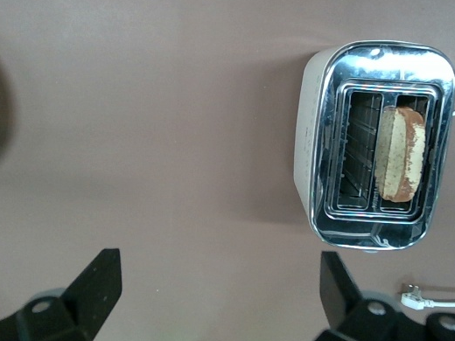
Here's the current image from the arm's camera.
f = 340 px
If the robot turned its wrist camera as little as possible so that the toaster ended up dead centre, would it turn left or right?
right
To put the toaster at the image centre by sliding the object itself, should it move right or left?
left
